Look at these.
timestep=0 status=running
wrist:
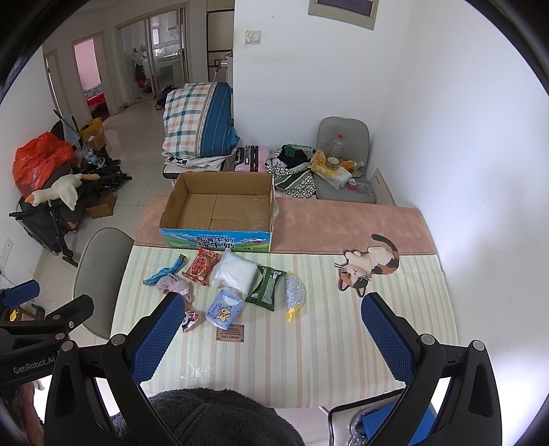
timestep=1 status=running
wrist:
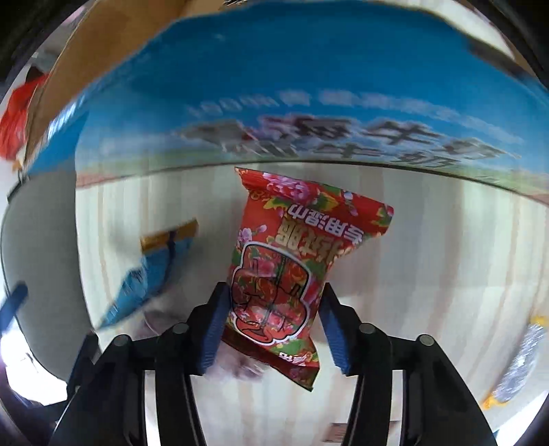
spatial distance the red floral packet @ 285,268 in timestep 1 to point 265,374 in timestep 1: 0.095 metres
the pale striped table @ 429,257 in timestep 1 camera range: 0.098 metres
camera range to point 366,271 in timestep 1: 0.108 metres
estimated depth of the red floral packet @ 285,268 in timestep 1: 0.099 metres
